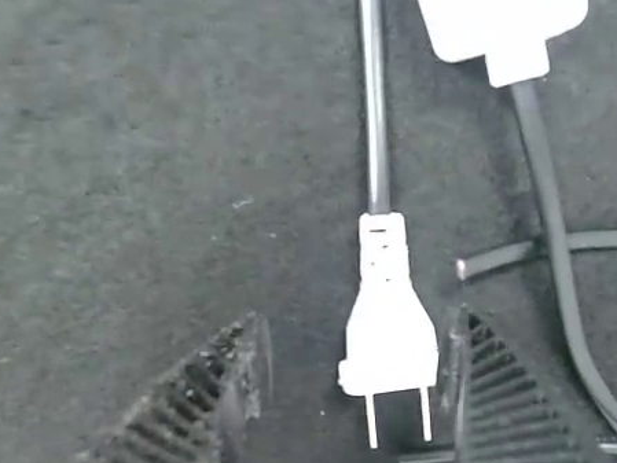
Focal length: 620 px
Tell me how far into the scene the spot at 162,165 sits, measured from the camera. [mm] 139mm
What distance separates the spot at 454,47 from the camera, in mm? 129mm
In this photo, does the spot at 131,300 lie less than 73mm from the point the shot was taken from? No
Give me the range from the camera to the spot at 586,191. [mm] 144mm
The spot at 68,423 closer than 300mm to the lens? Yes
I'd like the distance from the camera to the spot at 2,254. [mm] 140mm
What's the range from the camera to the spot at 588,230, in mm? 146mm
